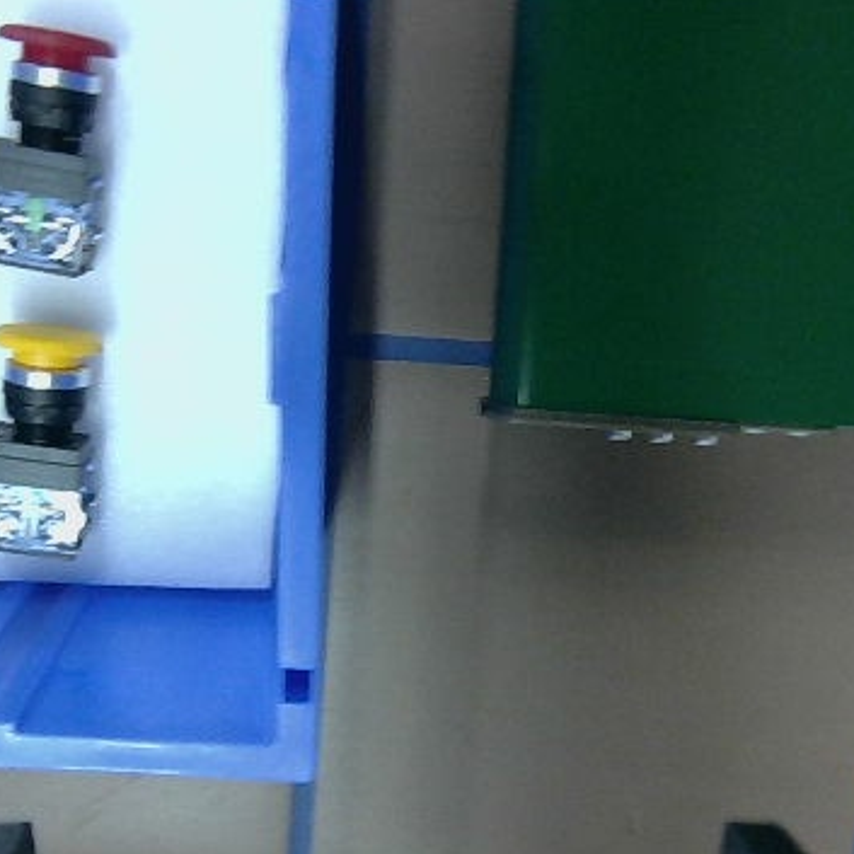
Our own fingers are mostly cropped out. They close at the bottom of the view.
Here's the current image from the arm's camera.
Q: Compute the distance between the fingertips and the red-capped button @ (44,49). Give it in mm.
A: Measured at the fingertips, my distance to the red-capped button @ (44,49) is 295 mm.
